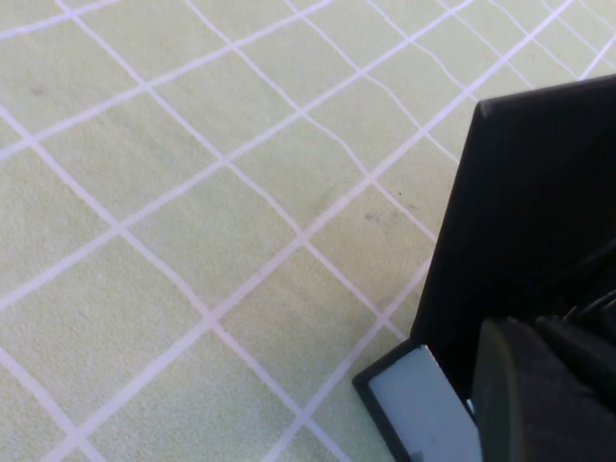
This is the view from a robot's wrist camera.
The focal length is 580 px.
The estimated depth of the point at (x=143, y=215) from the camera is 18.1 centimetres.
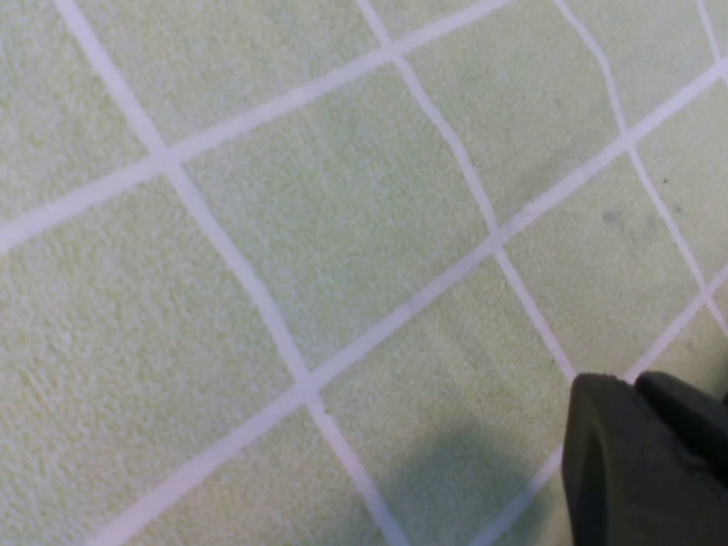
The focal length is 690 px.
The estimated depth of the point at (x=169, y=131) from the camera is 10.0 centimetres.
